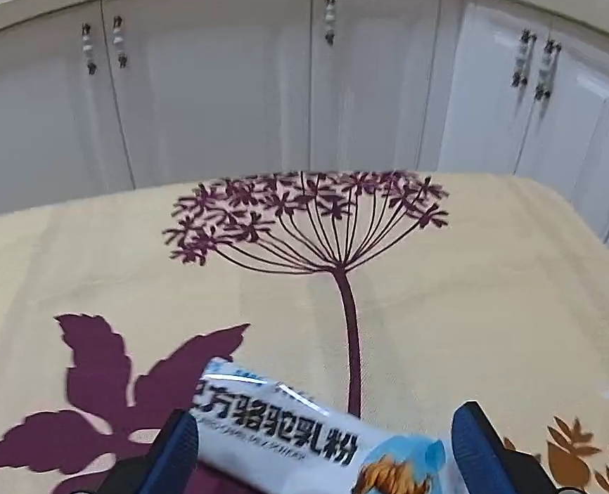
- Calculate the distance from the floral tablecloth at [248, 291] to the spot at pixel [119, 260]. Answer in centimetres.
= 7.8
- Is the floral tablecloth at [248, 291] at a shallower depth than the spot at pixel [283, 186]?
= yep
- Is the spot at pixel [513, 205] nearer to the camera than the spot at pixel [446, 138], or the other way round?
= spot at pixel [513, 205]
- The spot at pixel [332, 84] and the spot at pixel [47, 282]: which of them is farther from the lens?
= spot at pixel [332, 84]
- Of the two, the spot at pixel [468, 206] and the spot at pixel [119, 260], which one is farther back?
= spot at pixel [468, 206]
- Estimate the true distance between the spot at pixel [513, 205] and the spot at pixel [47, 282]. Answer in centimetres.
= 28.6
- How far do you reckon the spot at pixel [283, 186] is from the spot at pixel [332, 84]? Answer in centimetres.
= 76.6
